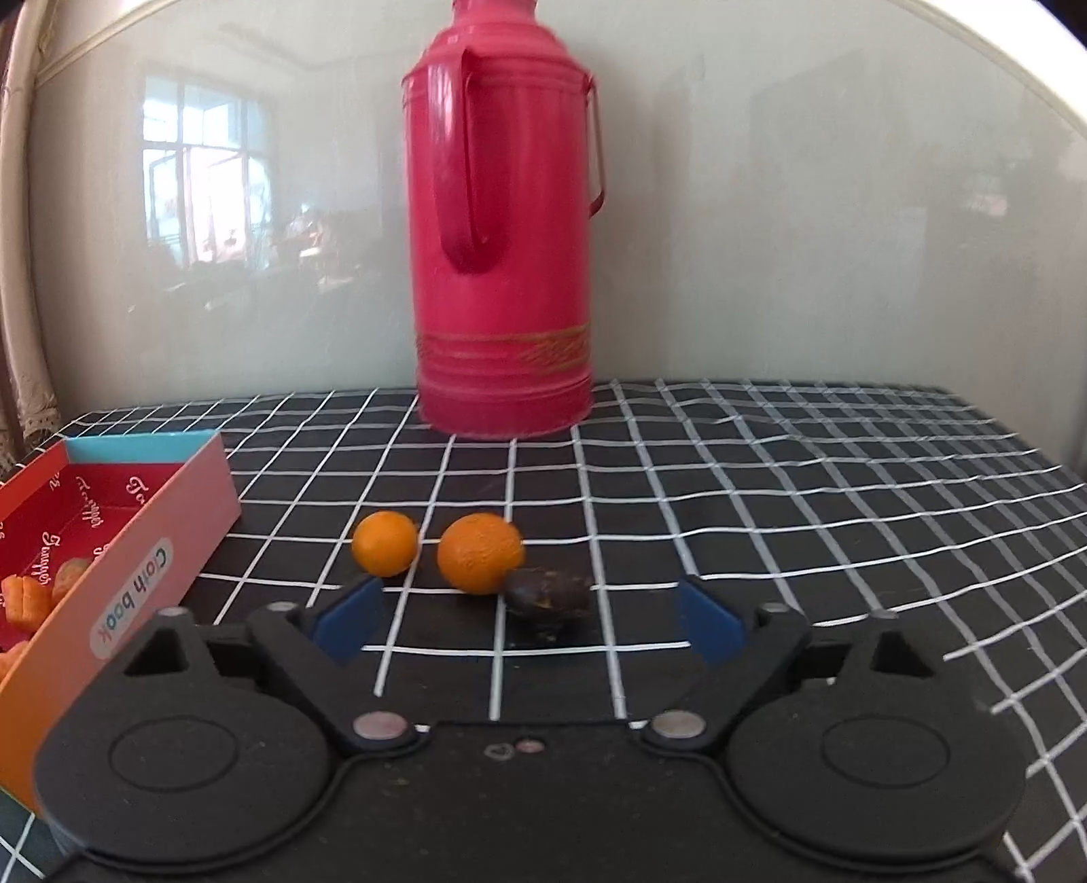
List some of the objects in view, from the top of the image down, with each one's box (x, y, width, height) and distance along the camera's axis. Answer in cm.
- red thermos flask: [404, 0, 200, 439], 29.1 cm
- orange fruit: [351, 511, 67, 66], 22.3 cm
- orange fruit: [437, 513, 87, 82], 21.1 cm
- dark brown fruit: [503, 569, 89, 70], 18.7 cm

